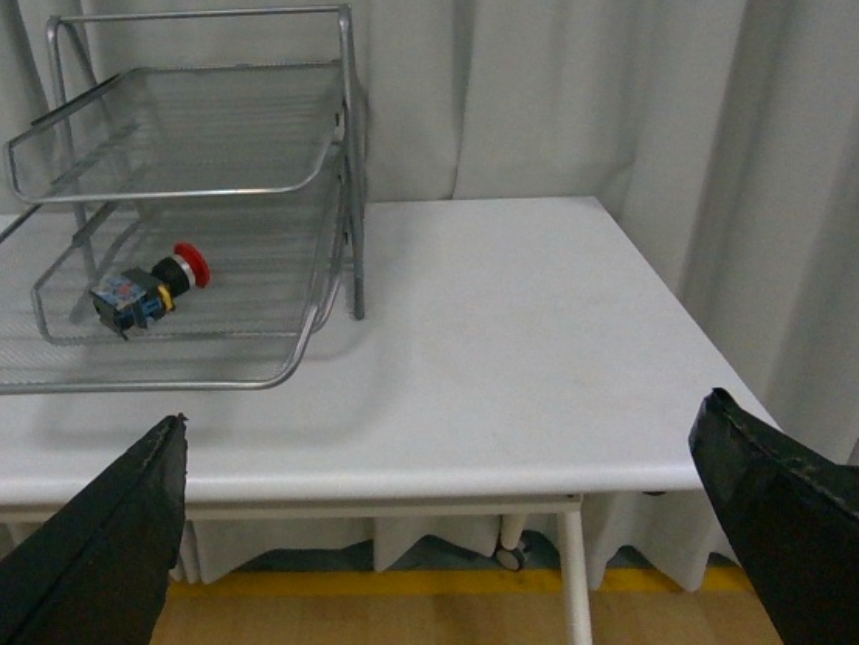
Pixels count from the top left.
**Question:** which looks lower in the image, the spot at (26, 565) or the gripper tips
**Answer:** the spot at (26, 565)

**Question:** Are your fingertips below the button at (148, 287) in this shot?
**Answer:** yes

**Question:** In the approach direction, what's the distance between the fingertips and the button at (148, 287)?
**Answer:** 29.3 centimeters

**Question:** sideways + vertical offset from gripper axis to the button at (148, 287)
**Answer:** left: 15.9 centimeters; down: 15.0 centimeters

